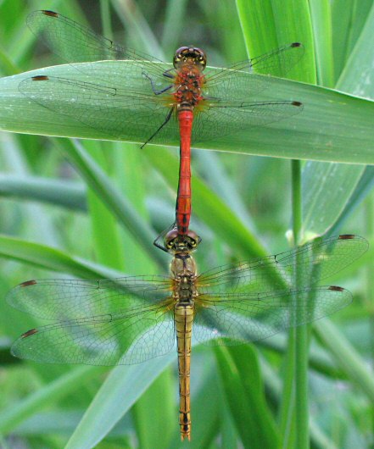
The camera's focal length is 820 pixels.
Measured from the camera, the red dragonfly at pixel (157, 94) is 14.3 centimetres away.
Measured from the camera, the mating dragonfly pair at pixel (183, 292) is 15.4 centimetres away.
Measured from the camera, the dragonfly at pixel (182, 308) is 15.2 centimetres away.
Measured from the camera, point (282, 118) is 12.9 centimetres away.
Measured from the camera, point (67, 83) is 12.9 centimetres away.
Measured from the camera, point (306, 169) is 14.3 centimetres away.
